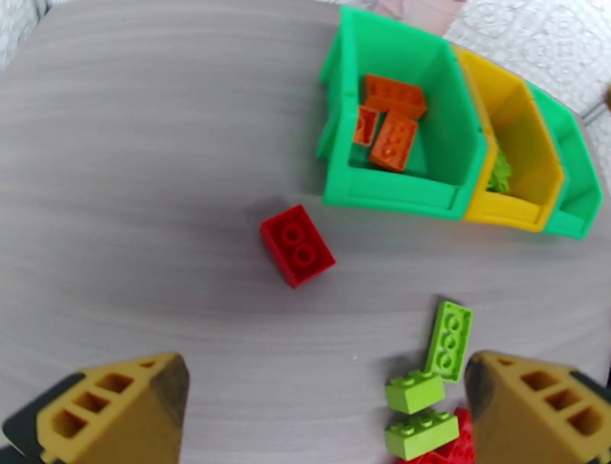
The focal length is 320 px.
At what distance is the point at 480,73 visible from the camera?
0.293m

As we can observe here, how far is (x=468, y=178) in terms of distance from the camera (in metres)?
0.232

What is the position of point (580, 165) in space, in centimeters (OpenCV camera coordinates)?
(35.4, -7.7, 31.1)

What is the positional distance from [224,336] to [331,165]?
137 millimetres

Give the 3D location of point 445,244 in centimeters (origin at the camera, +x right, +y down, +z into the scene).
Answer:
(11.3, 2.0, 27.3)

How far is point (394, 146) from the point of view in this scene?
277mm

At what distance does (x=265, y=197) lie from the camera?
24.2cm

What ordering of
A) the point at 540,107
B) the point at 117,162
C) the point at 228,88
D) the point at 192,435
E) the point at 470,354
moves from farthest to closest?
the point at 540,107 → the point at 228,88 → the point at 470,354 → the point at 117,162 → the point at 192,435

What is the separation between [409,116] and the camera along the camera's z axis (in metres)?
0.302

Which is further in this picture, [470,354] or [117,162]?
[470,354]

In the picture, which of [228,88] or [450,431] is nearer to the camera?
[450,431]

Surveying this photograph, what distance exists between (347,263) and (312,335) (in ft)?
0.200

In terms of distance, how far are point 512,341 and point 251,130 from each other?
31.8 cm

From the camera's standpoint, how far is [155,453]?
0.202 feet

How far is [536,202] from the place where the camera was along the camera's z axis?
27.9cm

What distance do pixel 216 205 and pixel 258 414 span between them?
15.4 cm

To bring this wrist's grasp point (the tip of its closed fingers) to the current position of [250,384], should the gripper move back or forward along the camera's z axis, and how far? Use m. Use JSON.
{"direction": "forward", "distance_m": 0.101}

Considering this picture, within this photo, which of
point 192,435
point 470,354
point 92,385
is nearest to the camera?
point 92,385

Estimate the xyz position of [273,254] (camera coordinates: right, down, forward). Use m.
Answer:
(-0.031, 0.022, 0.216)

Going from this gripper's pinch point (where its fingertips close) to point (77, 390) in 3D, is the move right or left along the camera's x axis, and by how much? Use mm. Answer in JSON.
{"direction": "left", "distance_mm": 65}

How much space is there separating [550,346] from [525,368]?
0.305 meters

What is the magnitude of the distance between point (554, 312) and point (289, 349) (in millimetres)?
313

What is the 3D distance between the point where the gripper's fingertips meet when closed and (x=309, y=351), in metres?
0.128

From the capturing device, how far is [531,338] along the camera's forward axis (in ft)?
0.872

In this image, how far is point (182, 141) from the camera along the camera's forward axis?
0.239m

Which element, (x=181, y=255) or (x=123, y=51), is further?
(x=123, y=51)

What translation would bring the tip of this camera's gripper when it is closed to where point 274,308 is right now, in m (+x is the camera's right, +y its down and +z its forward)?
(-0.034, 0.012, 0.125)
